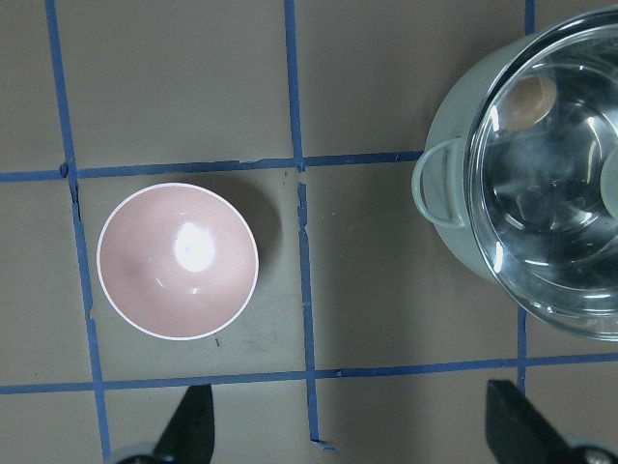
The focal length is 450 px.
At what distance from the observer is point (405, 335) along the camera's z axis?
49.9 cm

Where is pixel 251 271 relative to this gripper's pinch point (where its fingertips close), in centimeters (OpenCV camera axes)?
(-7.0, -2.2, 26.5)

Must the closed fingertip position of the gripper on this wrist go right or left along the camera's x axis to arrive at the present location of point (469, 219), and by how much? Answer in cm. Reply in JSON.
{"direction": "right", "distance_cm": 11.1}

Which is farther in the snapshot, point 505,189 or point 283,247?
point 283,247

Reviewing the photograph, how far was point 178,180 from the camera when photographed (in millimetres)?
472

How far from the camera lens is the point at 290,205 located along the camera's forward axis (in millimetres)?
477

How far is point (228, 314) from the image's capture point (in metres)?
0.428

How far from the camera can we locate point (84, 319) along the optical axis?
0.492 m

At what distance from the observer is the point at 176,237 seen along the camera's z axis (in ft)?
1.553

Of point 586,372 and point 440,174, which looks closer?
point 440,174

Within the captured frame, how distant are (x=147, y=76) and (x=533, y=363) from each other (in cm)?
52.1

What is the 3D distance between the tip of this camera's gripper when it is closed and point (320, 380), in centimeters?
36.2

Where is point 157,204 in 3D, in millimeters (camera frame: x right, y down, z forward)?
(-151, -29, 440)

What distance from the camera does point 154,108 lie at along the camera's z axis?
1.509ft

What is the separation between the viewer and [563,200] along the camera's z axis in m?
0.444

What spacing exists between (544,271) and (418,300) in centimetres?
13.0

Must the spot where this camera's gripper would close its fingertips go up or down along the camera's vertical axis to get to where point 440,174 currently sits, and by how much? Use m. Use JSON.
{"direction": "up", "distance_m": 0.107}

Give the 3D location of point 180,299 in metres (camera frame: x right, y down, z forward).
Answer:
(-0.138, 0.068, 0.469)

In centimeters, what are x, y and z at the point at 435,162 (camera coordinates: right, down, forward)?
(10.5, -6.0, 38.2)

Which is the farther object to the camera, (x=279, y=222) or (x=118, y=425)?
(x=118, y=425)

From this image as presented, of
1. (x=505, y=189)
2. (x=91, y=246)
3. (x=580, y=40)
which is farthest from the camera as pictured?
(x=91, y=246)

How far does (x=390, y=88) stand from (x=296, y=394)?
349 millimetres

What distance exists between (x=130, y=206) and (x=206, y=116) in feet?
0.399

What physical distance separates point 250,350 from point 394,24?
1.233 feet

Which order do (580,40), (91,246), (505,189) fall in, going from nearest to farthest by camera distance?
(580,40), (505,189), (91,246)

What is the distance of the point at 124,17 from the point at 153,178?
0.527 feet

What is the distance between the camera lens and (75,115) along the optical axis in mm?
460
